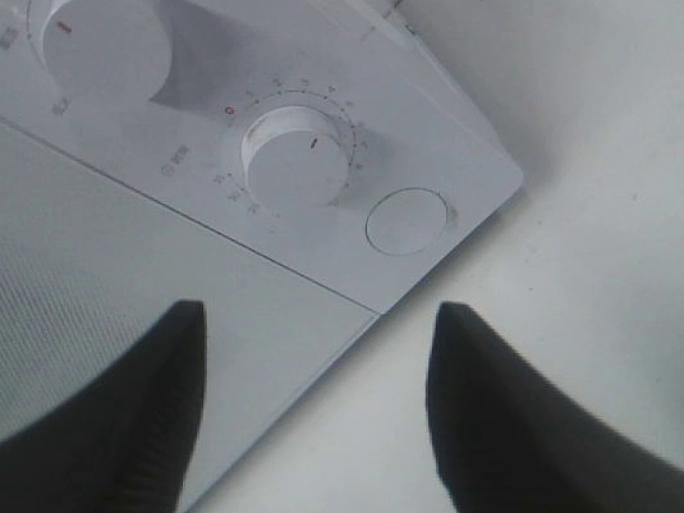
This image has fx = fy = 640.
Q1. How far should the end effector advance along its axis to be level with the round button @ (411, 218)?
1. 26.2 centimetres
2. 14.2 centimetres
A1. 2. 14.2 centimetres

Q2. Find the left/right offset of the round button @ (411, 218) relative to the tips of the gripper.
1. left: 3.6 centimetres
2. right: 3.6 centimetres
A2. 2. right: 3.6 centimetres

